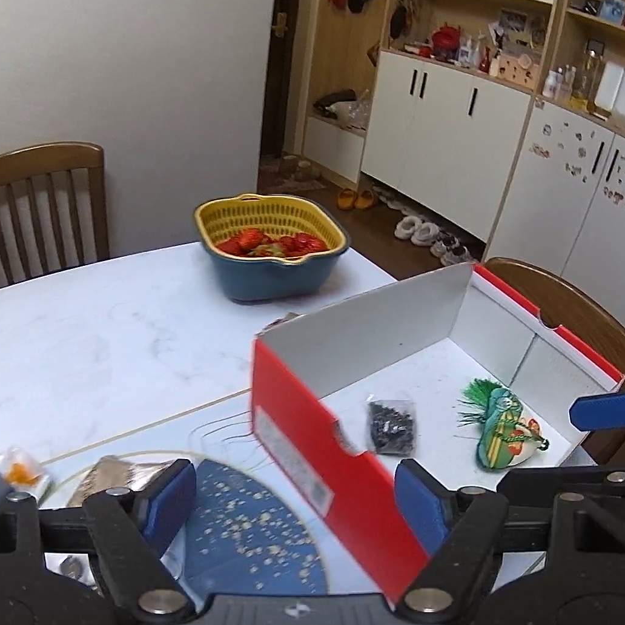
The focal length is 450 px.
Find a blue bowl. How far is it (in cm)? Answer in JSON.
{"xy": [271, 277], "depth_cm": 50.5}
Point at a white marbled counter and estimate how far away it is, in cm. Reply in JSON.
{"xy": [29, 350], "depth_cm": 44.8}
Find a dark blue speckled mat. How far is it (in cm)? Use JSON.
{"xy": [241, 532], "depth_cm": 33.4}
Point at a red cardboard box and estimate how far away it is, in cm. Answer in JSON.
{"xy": [332, 459], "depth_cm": 30.2}
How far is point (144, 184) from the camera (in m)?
1.210
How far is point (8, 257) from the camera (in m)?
1.016
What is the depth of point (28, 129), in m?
0.903
